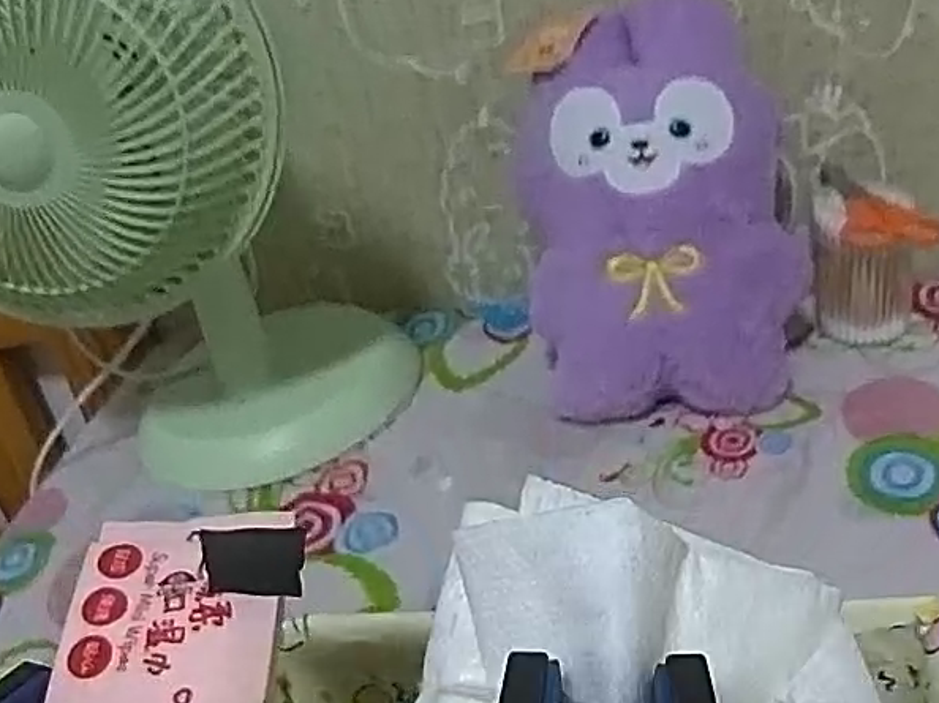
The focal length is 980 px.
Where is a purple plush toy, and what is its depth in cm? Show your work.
Pixel: (666, 288)
Opposite edges: (529, 220), (773, 192)
Size in the image = sqrt((773 - 529)**2 + (220 - 192)**2) = 246 px
Actual size ~ 12.0 cm
Depth = focal length * actual size / size in the image = 980 * 12.0 / 246 = 47.8 cm
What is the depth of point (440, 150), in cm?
56.2
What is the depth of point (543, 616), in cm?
12.5
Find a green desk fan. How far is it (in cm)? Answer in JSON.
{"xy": [68, 95], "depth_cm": 32.4}
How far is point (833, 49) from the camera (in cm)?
50.0
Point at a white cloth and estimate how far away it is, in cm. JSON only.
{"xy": [577, 580], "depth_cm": 12.4}
